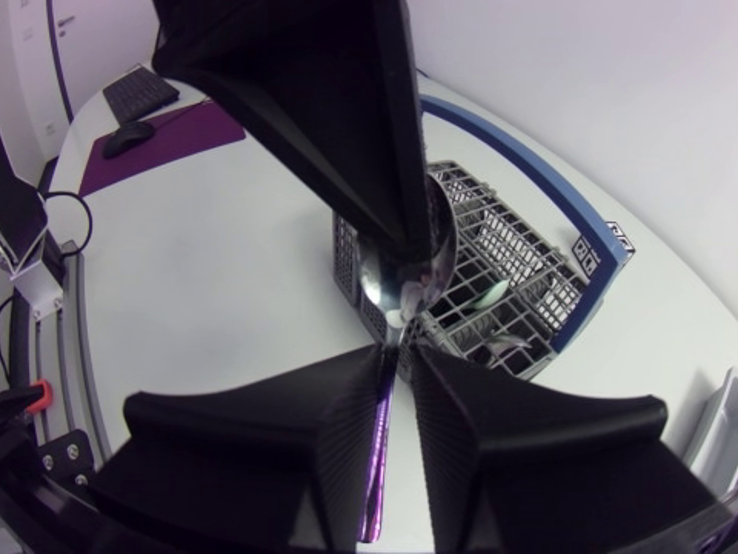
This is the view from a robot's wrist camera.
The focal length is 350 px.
Q1. How far away does pixel column 392, row 240 sit from the point where this was shot? Roughly is fine.
A1. 92 millimeters

Q2. Please tell me the depth of the spoon at column 392, row 280 as seen from the camera. Roughly is fine.
A2. 103 millimeters

Q3. Need depth of pixel column 621, row 51 from the camera. Roughly is fine.
A3. 413 millimeters

Q4. For my depth test, please say which of pixel column 308, row 191 and pixel column 323, row 130 is the farther object.
A4. pixel column 308, row 191

Q5. In terms of depth, which comes first from the camera: pixel column 492, row 360 or pixel column 280, row 211?
A5. pixel column 492, row 360

Q6. how far is it the spoon at column 392, row 280 to pixel column 392, row 240
Roughly is fine.
A6. 15 millimeters

Q7. distance from camera to pixel column 638, row 236? Roughly is fine.
A7. 499 millimeters

